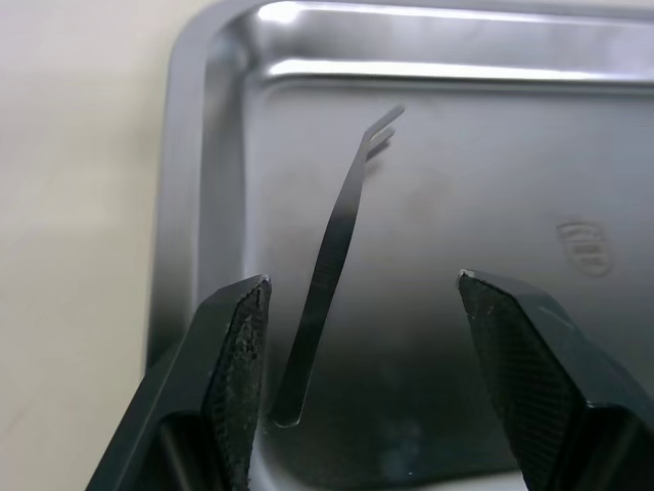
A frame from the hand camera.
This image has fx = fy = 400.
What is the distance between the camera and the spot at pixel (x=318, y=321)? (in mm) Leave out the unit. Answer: 126
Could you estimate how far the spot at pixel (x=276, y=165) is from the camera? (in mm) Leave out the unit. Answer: 153
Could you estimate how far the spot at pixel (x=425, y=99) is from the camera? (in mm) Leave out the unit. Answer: 189
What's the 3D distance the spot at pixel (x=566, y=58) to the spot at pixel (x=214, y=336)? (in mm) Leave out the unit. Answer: 224
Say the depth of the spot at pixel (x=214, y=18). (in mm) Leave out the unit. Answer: 159
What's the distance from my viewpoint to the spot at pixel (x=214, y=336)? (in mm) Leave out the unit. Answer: 66
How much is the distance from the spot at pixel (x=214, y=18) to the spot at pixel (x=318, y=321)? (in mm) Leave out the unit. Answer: 126
